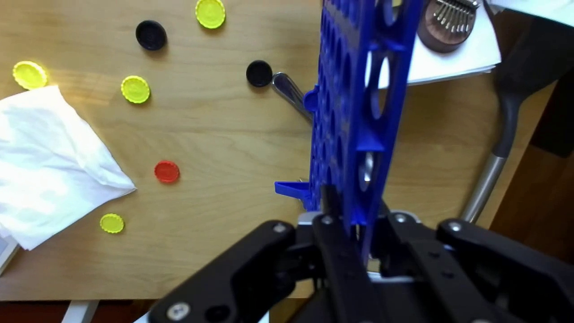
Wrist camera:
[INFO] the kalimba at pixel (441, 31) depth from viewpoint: 32.6 cm.
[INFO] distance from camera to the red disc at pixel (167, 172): 44.6 cm.
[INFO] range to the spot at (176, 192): 46.4 cm.
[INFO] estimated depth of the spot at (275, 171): 46.3 cm.
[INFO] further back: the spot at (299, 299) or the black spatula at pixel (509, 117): The spot at (299, 299).
